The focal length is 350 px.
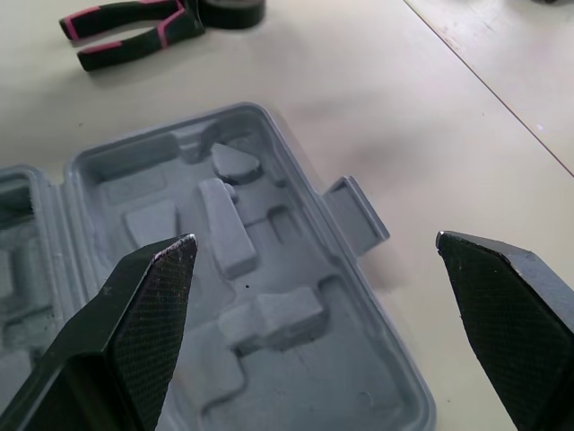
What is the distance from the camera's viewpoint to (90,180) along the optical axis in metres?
0.198

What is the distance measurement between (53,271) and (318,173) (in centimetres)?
15.0

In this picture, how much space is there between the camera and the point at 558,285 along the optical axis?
0.214 feet

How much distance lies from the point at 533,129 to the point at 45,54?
14.20 inches

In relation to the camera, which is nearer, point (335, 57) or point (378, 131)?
point (378, 131)

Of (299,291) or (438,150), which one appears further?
(438,150)

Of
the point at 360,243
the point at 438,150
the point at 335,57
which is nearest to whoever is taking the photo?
the point at 360,243

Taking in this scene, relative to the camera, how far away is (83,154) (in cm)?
19.2

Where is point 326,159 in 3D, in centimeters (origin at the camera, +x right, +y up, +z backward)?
(2.4, 3.6, -22.5)

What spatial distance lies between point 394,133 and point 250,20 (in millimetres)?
152

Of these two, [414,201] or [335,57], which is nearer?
[414,201]

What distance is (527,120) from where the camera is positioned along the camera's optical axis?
259 mm

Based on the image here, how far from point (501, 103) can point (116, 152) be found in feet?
0.895

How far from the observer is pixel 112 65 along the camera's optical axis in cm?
24.8

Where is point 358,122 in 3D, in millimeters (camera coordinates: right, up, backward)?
(48, 64, -242)

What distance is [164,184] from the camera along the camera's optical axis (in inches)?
8.04

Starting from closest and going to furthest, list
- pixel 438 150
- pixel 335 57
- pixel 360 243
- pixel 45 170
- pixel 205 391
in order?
pixel 205 391 < pixel 360 243 < pixel 45 170 < pixel 438 150 < pixel 335 57

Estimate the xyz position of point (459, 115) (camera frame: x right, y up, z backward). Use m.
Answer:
(0.125, 0.073, -0.256)

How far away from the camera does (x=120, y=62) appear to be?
248 mm

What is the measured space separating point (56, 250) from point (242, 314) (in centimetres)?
9.5

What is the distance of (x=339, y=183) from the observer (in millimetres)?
184

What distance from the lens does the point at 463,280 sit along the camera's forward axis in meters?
0.088

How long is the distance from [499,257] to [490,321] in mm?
15
